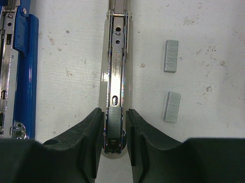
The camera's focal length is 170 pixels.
Prompt: How far left/right must the TCP travel to sit in line with the opened grey stapler at pixel x=117, y=57?
Response: right 3 millimetres

Prompt: How far in the gripper's pointing direction does the opened grey stapler at pixel x=117, y=57 lie beyond the fingertips?
Response: 46 millimetres

